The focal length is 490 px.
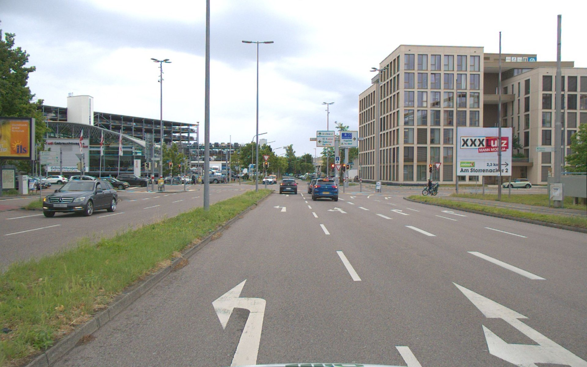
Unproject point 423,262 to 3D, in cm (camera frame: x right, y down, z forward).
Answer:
(234, 146, 923)

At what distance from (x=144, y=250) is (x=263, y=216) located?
11.0 meters

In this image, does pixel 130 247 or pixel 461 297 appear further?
pixel 130 247

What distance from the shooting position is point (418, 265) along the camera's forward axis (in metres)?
8.81

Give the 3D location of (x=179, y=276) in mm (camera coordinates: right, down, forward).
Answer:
(-1846, 1411, 7651)

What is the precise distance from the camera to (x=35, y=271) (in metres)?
6.80

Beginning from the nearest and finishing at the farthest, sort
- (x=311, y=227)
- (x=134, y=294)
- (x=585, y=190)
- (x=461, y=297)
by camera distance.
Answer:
1. (x=134, y=294)
2. (x=461, y=297)
3. (x=311, y=227)
4. (x=585, y=190)

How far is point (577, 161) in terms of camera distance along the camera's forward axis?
51.5 metres

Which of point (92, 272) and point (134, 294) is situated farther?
point (92, 272)

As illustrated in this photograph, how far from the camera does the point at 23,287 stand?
568cm

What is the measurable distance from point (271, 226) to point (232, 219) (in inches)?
64.1

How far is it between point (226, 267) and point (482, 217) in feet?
52.5

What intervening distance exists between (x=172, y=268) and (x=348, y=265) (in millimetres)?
3049

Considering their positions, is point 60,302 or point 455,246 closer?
point 60,302

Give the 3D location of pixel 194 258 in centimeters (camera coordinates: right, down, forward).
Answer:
(-194, 139, 928)

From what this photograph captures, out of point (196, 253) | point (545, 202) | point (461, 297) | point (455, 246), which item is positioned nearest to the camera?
point (461, 297)

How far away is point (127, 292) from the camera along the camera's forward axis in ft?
20.0

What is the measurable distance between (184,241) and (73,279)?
3462mm

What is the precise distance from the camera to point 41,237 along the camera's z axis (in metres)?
12.3

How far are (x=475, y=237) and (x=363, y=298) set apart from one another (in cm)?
823

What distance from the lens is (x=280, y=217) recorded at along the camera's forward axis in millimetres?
18728

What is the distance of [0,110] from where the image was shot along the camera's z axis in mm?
40925

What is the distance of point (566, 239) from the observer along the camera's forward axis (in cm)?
1353
